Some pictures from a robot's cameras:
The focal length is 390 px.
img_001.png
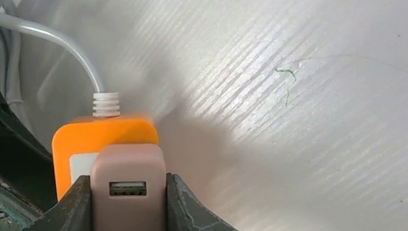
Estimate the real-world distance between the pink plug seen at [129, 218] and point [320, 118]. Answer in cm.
10.2
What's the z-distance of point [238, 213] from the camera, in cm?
20.0
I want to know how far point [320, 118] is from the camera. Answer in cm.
18.6
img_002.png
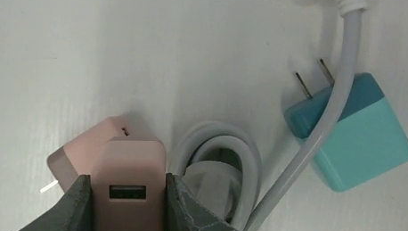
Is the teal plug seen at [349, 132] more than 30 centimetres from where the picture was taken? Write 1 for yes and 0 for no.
0
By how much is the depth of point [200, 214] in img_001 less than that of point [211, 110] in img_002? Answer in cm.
12.0
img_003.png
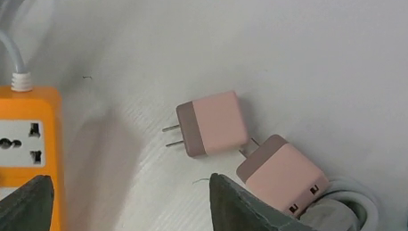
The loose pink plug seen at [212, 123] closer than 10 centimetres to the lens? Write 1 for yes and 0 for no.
0
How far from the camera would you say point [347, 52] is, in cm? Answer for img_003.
30.8
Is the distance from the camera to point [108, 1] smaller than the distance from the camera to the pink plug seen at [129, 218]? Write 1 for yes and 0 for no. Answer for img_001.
0
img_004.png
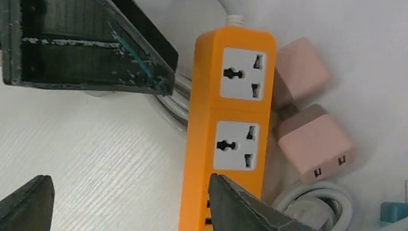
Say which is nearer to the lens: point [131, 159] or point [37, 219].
point [37, 219]
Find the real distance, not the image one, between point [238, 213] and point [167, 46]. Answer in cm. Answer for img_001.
9.8
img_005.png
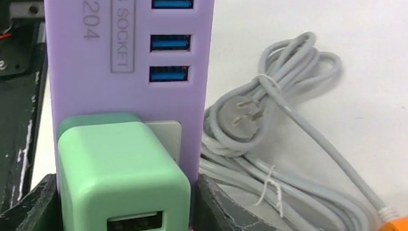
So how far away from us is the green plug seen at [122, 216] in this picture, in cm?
8.1
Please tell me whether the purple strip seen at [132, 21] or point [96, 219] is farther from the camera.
purple strip seen at [132, 21]
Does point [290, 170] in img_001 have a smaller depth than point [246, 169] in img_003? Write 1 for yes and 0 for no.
1
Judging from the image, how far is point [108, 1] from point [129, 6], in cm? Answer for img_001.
1.8
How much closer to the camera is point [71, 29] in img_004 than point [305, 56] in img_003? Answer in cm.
11.8
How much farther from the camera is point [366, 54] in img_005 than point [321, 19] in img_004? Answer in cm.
7.7
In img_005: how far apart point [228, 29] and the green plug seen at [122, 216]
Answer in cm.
39.3
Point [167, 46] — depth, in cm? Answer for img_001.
21.9
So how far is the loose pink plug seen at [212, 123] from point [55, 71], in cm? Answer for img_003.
15.9
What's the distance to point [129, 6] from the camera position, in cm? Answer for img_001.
23.0
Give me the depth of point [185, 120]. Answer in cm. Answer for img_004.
33.7
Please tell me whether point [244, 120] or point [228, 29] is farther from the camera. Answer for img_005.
point [228, 29]
